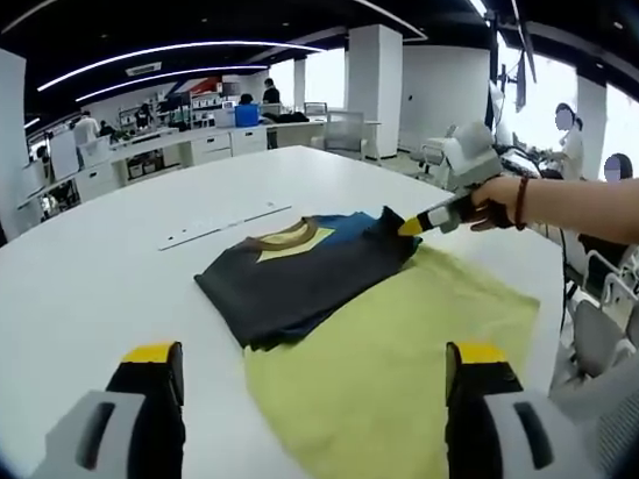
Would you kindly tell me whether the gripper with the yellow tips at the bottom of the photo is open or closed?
It is open.
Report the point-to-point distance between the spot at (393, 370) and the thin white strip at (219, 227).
0.39m
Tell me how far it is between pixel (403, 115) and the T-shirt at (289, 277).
5.44m
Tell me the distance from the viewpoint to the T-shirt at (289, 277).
0.32m
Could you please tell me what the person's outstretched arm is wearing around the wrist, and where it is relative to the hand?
A dark reddish bracelet is around the wrist, just behind the hand.
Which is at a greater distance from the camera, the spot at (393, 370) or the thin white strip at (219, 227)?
the thin white strip
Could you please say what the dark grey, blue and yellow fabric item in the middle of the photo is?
A shirt
